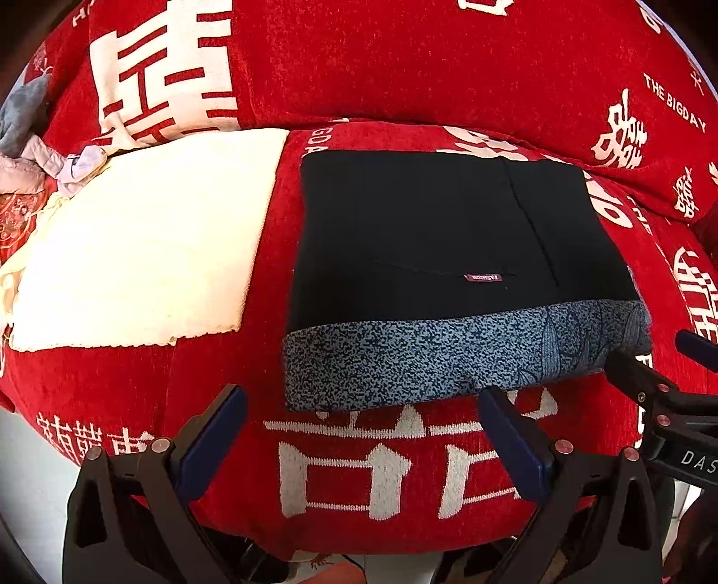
Query: I want to know how far the red cushion seen at (359, 472) is from pixel (582, 208). Not visible? Then just say can't see it.
Result: Around 27.2 centimeters, point to point.
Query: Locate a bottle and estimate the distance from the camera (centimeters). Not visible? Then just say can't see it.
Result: can't see it
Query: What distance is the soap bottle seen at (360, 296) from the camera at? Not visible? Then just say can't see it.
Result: can't see it
